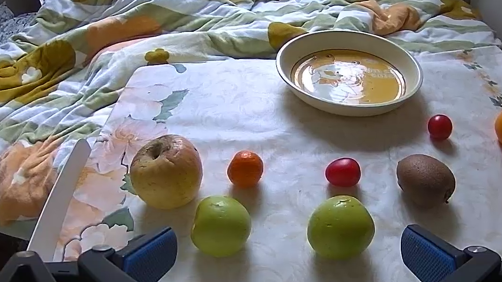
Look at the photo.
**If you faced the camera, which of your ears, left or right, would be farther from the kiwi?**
right

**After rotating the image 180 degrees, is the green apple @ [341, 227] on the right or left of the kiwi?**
right

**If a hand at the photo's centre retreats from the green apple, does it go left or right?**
left

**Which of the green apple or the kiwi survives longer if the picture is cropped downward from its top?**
the green apple

